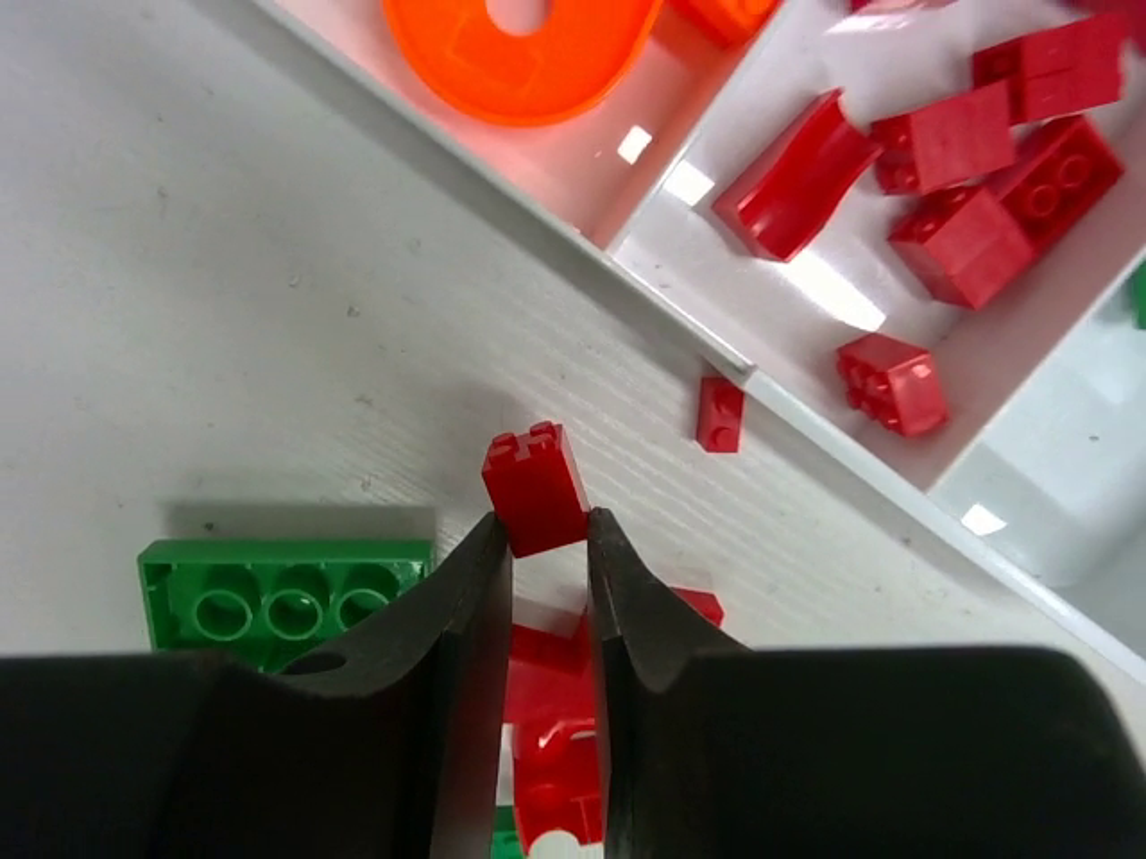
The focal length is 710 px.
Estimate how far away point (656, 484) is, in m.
0.17
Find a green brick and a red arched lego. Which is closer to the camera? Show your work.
Green brick: pixel (264, 600), depth ≈ 16.3 cm
Red arched lego: pixel (781, 201), depth ≈ 13.8 cm
Depths: 13.8 < 16.3
Closer to the camera: red arched lego
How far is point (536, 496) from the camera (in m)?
0.14
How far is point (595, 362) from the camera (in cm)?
16.1
